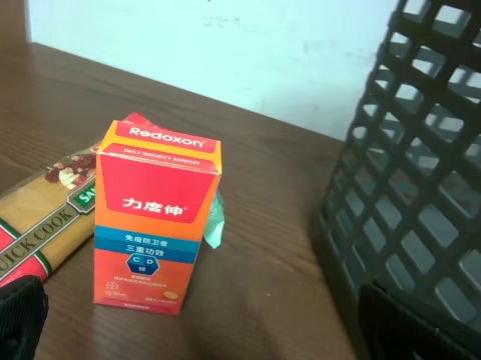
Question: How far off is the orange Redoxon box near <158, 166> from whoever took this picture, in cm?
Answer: 17.6cm

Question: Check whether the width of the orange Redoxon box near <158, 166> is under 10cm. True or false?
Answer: true

